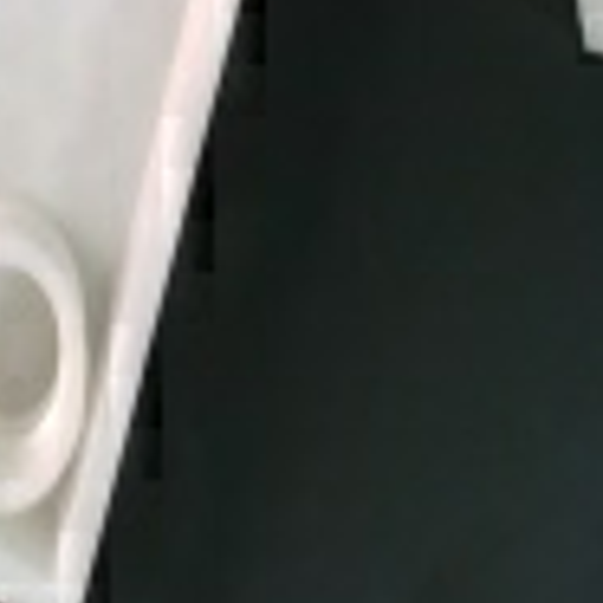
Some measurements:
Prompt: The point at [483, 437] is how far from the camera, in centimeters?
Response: 25.8

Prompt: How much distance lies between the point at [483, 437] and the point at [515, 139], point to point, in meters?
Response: 0.042

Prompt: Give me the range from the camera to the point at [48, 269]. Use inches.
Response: 8.0

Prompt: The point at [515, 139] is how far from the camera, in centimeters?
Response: 25.2

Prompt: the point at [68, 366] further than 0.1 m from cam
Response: yes

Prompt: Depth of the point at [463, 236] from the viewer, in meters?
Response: 0.251

